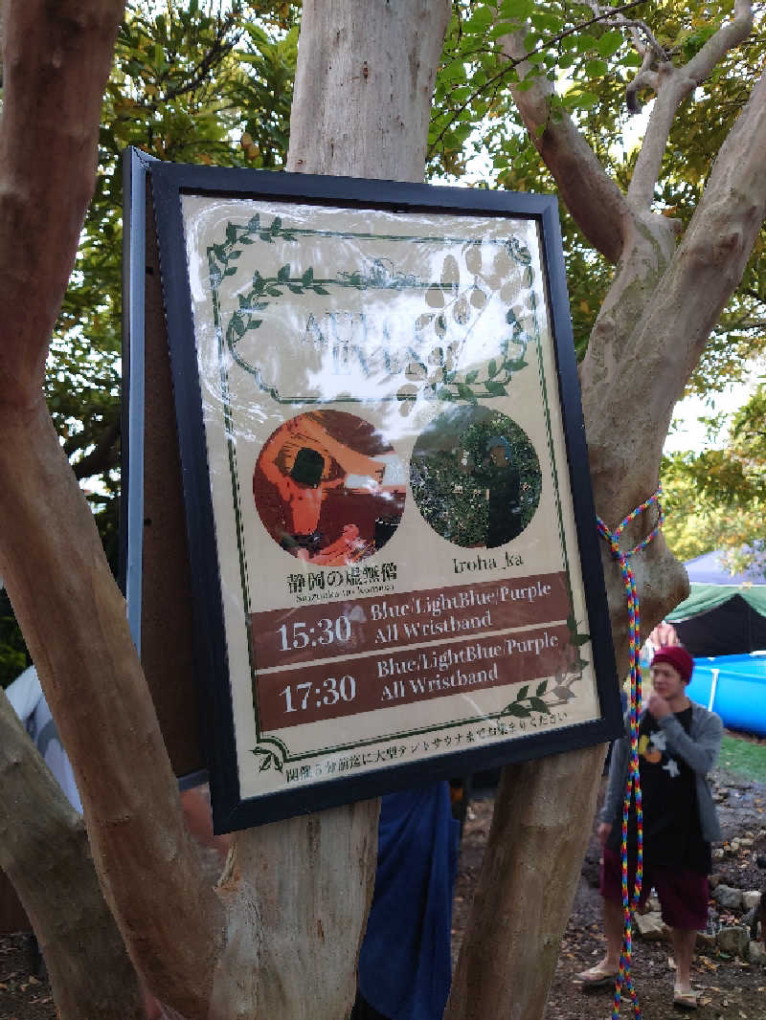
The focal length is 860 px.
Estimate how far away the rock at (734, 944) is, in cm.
514.8
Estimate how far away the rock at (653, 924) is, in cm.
539.5
